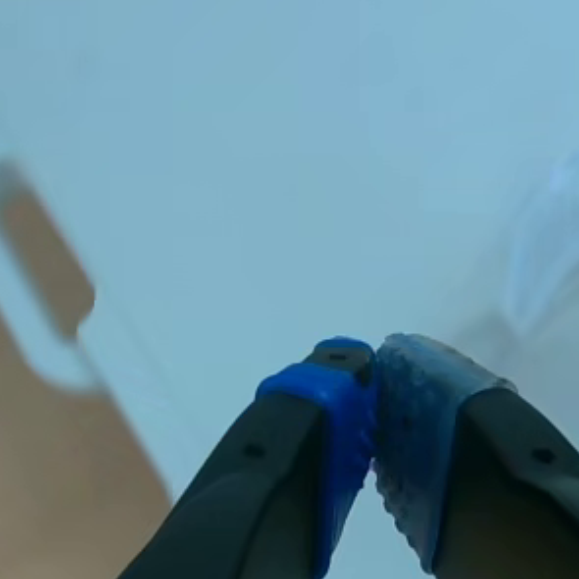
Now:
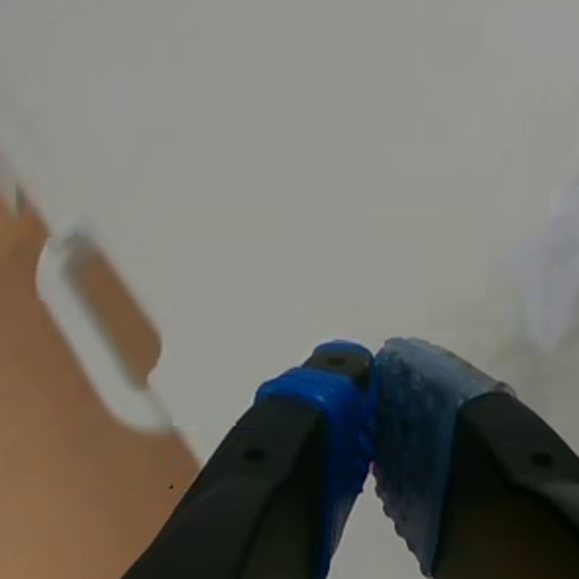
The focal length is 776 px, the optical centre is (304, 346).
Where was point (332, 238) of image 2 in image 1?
[294, 193]
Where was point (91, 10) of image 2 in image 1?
out of view
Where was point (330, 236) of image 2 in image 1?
[292, 191]
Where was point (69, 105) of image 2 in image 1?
[0, 17]
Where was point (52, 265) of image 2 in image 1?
out of view
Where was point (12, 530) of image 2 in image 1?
out of view
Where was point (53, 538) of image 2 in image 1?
out of view
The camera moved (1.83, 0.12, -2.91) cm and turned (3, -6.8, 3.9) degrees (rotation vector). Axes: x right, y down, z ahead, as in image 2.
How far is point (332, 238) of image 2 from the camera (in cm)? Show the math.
Same point in image 1: (294, 193)
Lens distortion: small
Without the rotation = (294, 193) rotated by (-3, 6.8, -3.9) degrees = (377, 232)
Parallax in x = 377 − 332 = 45 px
Pixels from centre = 377 − 304 = 73 px
Depth = (focal length × move right − pixels from centre × move ahead) ÷ parallax = (776 × 1.83 − 73 × (-2.91)) ÷ 45 = (1420.08 − (-212.43)) ÷ 45 = 1632.51 ÷ 45 = 36.3 cm
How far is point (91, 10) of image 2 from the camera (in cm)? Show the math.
Same point in image 1: out of view, so can't triangulate
Depth by eye ≈ 47.8 cm
